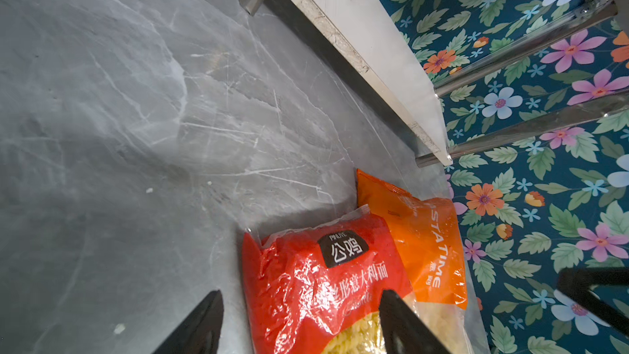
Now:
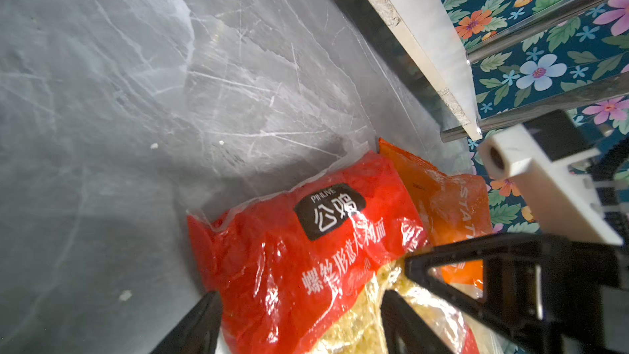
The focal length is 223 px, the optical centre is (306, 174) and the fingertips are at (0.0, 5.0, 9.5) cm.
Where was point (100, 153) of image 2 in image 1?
[102, 200]
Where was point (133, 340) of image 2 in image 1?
out of view
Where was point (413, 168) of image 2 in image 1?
[387, 196]
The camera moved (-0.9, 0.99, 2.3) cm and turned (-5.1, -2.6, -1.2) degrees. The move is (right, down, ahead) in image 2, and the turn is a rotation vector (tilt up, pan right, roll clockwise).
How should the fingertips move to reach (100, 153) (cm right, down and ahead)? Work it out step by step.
Match in image 1: (102, 200)
Lens distortion: small, but non-square pixels can throw off triangulation
Depth ≈ 11.3 cm
Right of the camera = (x − centre x) × depth ÷ focal length = (100 − 306) × 11.3 ÷ 223 = -10.4 cm
Down from the camera = (y − centre y) × depth ÷ focal length = (153 − 174) × 11.3 ÷ 223 = -1.1 cm
Offset = (right, down, depth) − fingertips = (-10.4, -1.1, 11.3) − (0.0, 5.0, 9.5) = (-10.4, -6.1, 1.8) cm
Would the fingertips close on that exact spot? no
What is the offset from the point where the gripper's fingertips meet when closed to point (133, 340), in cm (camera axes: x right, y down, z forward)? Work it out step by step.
Match in image 1: out of view, so can't triangulate
Depth ≈ 10.8 cm
Right of the camera ≈ -8.4 cm
Down from the camera ≈ 7.6 cm
Offset = (right, down, depth) − fingertips = (-8.4, 7.6, 10.8) − (0.0, 5.0, 9.5) = (-8.4, 2.6, 1.3) cm
Would the fingertips close on that exact spot? no
